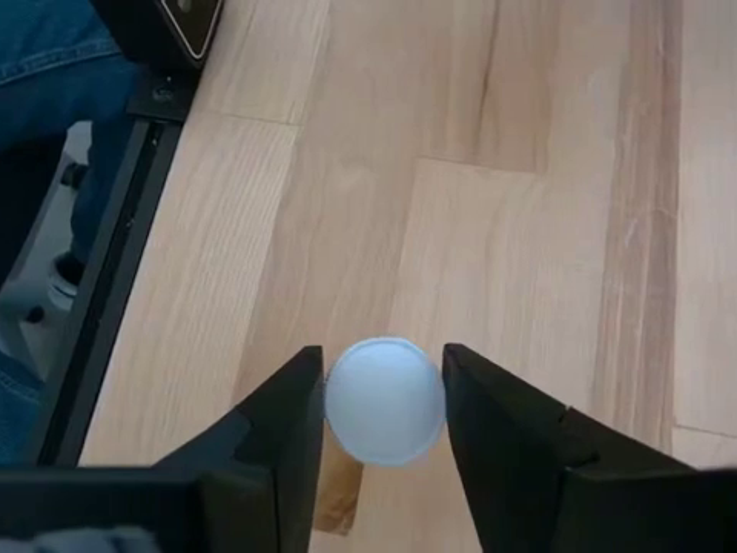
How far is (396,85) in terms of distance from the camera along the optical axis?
19.7cm

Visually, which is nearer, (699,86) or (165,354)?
(165,354)

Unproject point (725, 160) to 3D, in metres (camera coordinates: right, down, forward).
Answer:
(0.130, -0.042, 0.190)

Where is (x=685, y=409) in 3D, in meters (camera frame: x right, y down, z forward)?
(0.102, 0.043, 0.166)

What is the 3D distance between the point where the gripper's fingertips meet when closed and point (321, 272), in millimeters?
72

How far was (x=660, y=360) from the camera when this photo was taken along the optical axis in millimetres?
170

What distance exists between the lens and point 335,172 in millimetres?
187

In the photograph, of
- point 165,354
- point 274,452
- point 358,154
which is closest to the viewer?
point 274,452

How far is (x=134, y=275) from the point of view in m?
0.175

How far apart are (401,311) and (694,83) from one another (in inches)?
5.70

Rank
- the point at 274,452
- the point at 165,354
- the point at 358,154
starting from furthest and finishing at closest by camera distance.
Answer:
the point at 358,154, the point at 165,354, the point at 274,452

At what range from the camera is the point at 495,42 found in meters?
0.203

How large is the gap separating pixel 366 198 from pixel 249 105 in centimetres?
6.1

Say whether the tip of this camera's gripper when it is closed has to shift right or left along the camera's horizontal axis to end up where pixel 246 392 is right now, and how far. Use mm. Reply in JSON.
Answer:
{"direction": "left", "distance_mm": 44}

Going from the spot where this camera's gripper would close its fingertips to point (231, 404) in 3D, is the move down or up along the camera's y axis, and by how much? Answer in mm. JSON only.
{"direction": "down", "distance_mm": 24}

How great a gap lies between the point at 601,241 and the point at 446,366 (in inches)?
4.21

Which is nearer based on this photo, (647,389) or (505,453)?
(505,453)

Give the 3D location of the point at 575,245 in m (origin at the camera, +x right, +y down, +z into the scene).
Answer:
(0.072, -0.011, 0.181)

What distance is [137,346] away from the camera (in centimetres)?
16.8

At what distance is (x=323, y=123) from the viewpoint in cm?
19.2

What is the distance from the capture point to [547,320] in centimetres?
17.3

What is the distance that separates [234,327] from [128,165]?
0.077 m

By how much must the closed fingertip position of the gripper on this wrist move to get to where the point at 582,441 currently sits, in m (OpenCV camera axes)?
(0.025, 0.002, -0.043)

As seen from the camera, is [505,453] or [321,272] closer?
[505,453]

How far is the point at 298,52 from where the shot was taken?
7.90 inches

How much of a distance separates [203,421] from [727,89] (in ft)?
0.749

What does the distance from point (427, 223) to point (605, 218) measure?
0.063 meters
